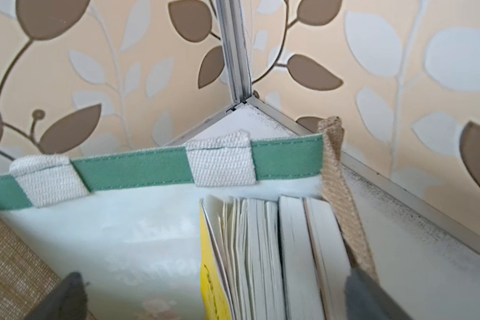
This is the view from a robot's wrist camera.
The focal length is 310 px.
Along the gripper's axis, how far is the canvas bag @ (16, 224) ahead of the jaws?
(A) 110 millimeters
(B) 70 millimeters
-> A
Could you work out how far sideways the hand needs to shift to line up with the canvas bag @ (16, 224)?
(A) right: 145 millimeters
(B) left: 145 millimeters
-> B
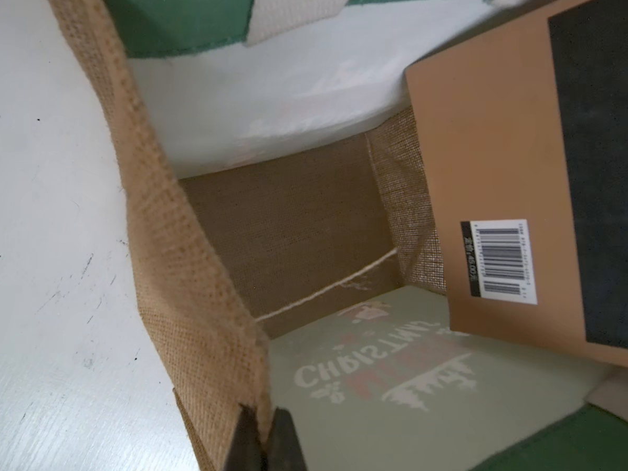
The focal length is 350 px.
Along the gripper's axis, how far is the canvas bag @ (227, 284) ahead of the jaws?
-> 7 millimeters
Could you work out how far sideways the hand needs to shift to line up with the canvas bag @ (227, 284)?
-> Left: 9 millimeters
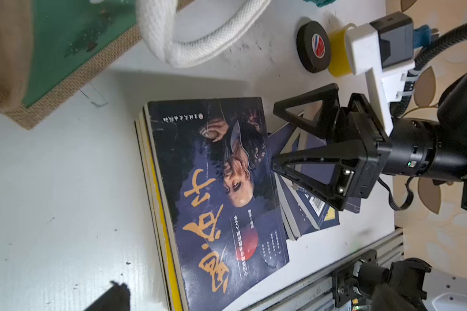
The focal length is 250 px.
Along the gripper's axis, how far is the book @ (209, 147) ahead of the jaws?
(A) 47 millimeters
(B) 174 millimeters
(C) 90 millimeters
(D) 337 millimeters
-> B
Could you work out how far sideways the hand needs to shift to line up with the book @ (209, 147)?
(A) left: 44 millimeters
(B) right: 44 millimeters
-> A
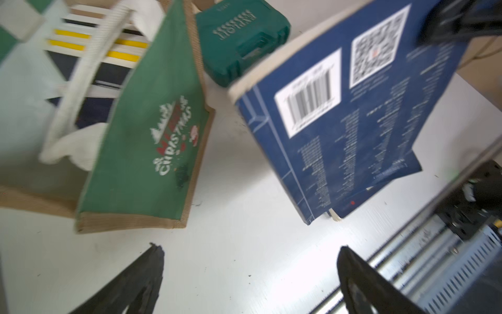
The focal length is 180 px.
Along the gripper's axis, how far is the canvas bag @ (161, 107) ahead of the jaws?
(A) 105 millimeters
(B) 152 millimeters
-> B
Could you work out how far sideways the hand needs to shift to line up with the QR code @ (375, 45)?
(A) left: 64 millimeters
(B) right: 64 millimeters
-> B
